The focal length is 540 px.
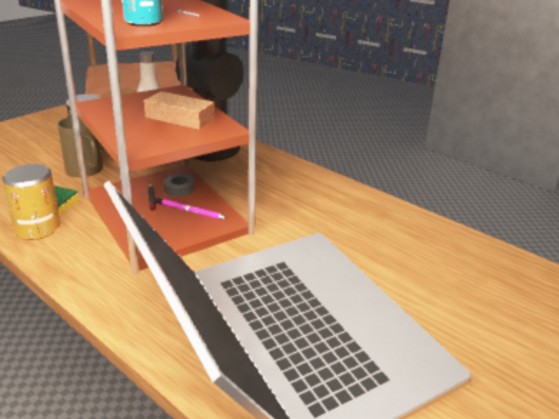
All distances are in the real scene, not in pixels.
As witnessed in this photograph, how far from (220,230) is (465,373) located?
0.445 metres

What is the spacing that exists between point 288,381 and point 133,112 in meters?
0.512

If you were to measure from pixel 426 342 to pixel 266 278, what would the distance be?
25.0 cm

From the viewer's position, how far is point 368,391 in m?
0.675

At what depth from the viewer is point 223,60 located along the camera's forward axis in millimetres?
1089

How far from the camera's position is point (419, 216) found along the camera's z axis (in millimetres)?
1030

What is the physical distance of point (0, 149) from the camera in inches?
47.54

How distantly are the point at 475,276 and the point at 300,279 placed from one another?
0.936ft

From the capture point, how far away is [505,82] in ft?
8.213

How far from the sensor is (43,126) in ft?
4.324

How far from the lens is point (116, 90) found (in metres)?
0.701

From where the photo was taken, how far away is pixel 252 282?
2.742ft

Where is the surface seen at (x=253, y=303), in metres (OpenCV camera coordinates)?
(-0.037, 0.134, 0.796)

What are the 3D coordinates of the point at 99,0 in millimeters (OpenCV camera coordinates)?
(-292, -338, 858)
